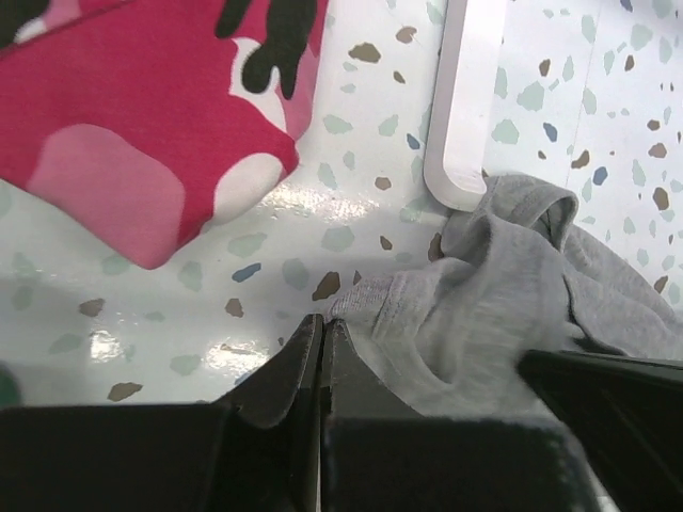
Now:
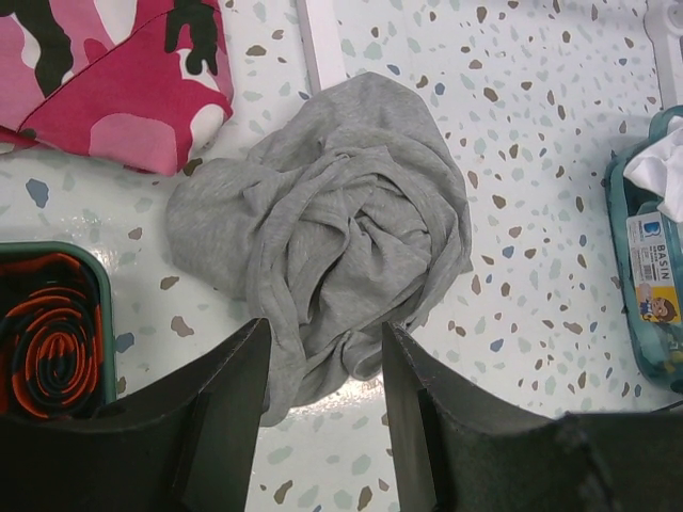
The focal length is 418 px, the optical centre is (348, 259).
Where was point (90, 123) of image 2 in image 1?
[47, 128]
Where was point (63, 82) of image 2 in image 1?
[20, 39]
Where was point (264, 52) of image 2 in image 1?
[376, 58]
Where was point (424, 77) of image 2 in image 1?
[585, 153]
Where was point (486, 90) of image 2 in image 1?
[657, 190]
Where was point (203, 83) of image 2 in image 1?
[262, 111]
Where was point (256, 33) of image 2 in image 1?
[375, 24]
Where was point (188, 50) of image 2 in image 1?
[254, 43]
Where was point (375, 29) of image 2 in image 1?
[546, 62]
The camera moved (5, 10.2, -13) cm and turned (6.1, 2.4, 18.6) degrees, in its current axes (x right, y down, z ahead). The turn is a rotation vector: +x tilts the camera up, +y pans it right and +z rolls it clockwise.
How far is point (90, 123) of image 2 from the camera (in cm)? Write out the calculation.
Match in image 1: (47, 128)
Lens distortion: small
Corrected for the turn = (47, 128) rotated by (-6.1, -2.4, -18.6) degrees = (5, 277)
Disparity in y = 277 − 123 = 154 px
Pixels from centre = 277 − 259 = 18 px
Depth = (focal length × move down − pixels from centre × move ahead) / disparity = (418 × 10.2 − 18 × (-13)) / 154 = (4263.6 − (-234)) / 154 = 4497.6 / 154 = 29.2 cm
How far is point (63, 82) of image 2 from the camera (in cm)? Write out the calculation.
Match in image 1: (20, 39)
Lens distortion: small
Corrected for the turn = (20, 39) rotated by (-6.1, -2.4, -18.6) degrees = (-43, 202)
Disparity in y = 202 − 82 = 120 px
Pixels from centre = 202 − 259 = -57 px
Depth = (focal length × move down − pixels from centre × move ahead) / disparity = (418 × 10.2 − (-57) × (-13)) / 120 = (4263.6 − 741) / 120 = 3522.6 / 120 = 29.4 cm
